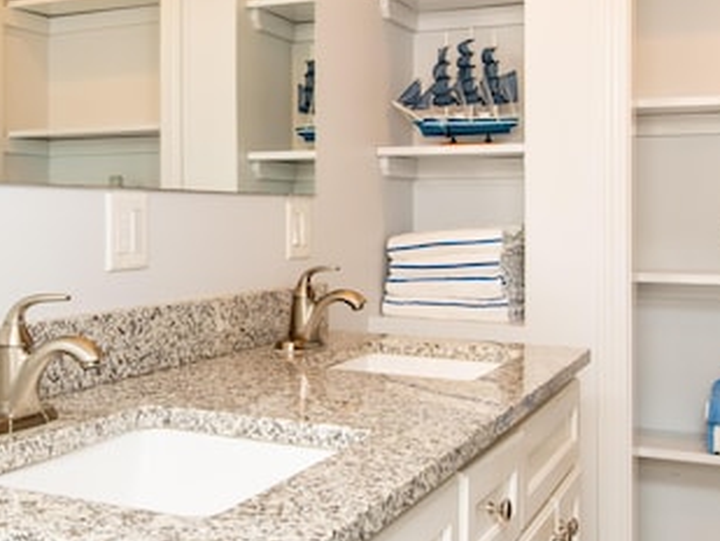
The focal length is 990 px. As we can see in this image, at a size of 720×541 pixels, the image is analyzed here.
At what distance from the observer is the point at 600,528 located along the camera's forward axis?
2397mm

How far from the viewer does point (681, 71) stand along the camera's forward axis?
2622 millimetres

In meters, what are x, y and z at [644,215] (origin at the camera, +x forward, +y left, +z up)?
(2.68, -0.74, 0.15)

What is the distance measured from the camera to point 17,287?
1.29 metres

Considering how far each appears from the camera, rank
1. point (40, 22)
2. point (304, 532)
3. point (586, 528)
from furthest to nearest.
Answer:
point (586, 528), point (40, 22), point (304, 532)

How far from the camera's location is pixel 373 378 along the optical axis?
1.55 metres

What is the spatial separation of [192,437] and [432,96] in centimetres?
152

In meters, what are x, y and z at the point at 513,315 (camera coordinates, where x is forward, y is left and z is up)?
(2.48, -0.37, -0.11)

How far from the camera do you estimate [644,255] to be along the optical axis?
2681 millimetres

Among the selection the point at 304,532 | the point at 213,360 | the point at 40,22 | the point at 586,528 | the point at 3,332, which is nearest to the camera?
the point at 304,532

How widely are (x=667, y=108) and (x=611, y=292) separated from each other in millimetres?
473

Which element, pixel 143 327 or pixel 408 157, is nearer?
pixel 143 327

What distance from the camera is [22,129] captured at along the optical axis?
4.32 ft

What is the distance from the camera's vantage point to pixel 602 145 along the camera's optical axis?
2.36 m

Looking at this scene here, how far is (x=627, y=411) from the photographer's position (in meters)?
2.38

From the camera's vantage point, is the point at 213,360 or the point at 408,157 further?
the point at 408,157

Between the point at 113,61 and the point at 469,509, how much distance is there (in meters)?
0.84

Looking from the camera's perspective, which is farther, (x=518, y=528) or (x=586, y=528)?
(x=586, y=528)

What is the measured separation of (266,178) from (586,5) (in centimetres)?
93

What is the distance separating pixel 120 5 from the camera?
1485 millimetres

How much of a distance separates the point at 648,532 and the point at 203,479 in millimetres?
1807

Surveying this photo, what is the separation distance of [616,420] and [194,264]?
116cm

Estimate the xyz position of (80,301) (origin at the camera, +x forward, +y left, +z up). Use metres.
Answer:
(1.42, 0.41, -0.05)
